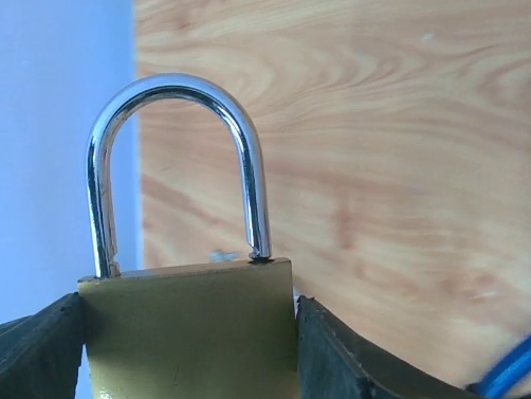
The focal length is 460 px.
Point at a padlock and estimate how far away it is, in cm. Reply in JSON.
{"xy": [189, 325], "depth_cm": 13.4}
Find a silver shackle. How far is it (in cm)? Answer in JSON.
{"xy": [159, 87], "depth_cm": 13.5}
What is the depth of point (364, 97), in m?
0.270
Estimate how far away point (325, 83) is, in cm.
29.3
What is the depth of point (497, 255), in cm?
22.1
